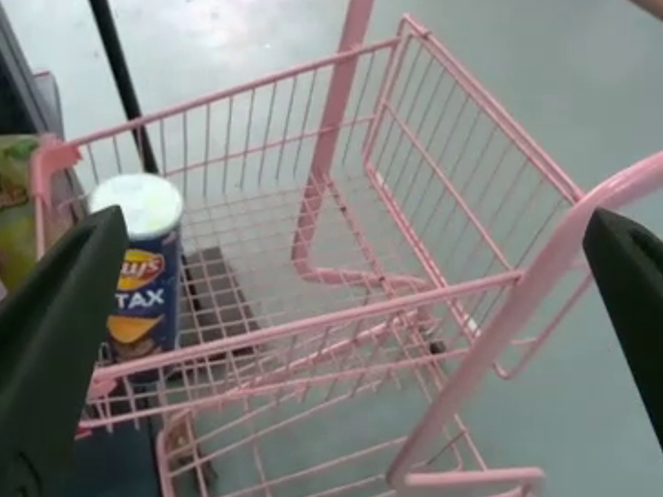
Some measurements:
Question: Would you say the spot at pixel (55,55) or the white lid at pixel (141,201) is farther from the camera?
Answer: spot at pixel (55,55)

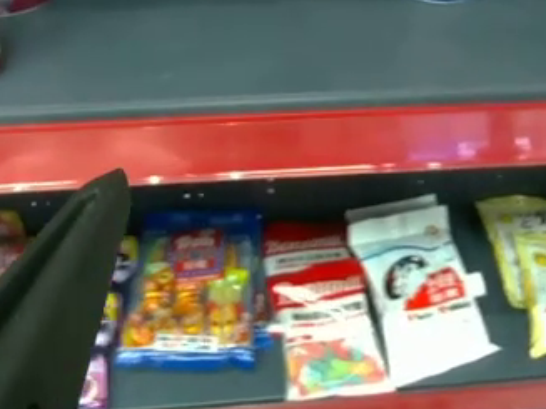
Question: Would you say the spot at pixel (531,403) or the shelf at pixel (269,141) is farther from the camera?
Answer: spot at pixel (531,403)

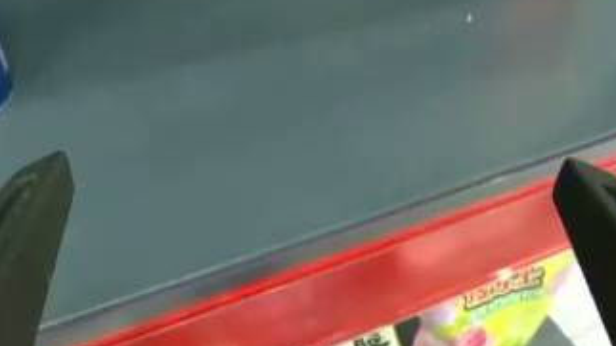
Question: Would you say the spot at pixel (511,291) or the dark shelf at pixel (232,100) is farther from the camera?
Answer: spot at pixel (511,291)

